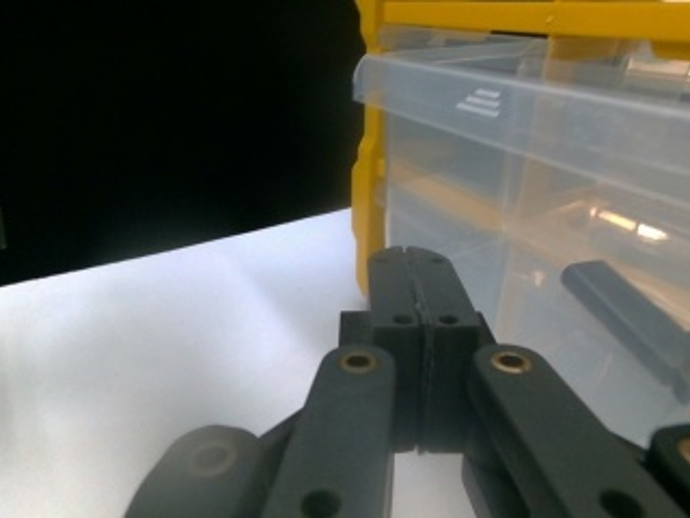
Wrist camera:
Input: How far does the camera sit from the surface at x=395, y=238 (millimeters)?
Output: Roughly 319 millimeters
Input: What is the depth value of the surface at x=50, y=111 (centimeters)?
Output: Roughly 72.5 centimeters
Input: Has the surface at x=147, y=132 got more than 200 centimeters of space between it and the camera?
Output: No
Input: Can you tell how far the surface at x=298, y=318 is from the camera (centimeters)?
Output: Roughly 36.0 centimeters
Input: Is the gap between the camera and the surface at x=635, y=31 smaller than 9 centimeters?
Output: No
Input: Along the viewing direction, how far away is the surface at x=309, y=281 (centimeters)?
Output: Roughly 40.6 centimeters
